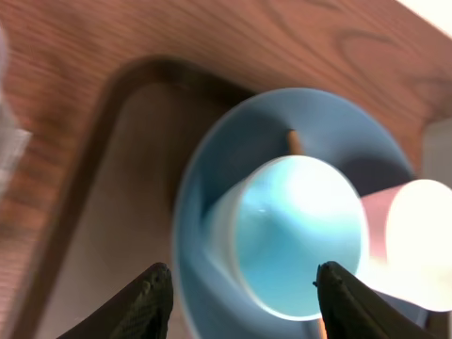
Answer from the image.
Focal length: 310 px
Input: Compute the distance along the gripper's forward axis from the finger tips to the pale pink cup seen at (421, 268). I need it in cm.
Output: It's 6.7 centimeters.
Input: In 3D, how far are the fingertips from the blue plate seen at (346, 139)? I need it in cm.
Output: The fingertips are 18.6 centimeters from the blue plate seen at (346, 139).
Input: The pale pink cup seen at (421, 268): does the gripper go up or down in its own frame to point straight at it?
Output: To aim directly at the pale pink cup seen at (421, 268), the end effector must shift, in its own frame, down.
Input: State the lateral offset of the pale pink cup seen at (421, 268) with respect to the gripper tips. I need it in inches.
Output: Probably 4.3 inches to the right.
